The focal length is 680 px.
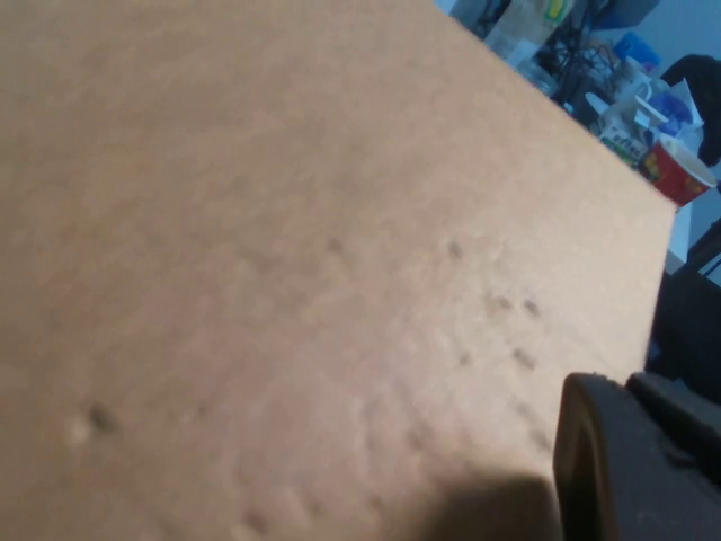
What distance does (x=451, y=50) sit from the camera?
254mm

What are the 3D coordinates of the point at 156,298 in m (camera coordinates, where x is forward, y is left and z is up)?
(0.117, 0.035, -0.004)

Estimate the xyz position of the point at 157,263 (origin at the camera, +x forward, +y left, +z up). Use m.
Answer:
(0.122, 0.037, 0.003)

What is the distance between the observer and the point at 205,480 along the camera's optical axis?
3.92 inches

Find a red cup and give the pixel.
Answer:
[676, 170]

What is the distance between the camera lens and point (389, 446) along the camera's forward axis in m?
0.118

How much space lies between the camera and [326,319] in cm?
13.2

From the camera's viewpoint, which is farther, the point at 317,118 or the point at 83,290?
the point at 317,118

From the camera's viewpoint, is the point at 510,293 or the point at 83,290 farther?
the point at 510,293

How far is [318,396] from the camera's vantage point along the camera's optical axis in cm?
11.8

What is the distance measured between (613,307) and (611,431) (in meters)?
0.096

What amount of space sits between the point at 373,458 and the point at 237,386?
2.6cm

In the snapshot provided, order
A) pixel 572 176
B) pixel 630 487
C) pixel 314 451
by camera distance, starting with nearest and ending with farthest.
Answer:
pixel 630 487, pixel 314 451, pixel 572 176

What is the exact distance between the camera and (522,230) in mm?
189

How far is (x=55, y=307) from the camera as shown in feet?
0.350

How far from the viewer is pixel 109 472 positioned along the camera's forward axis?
0.309 feet

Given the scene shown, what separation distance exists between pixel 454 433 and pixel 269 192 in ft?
0.212

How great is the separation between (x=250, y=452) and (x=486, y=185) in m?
0.118
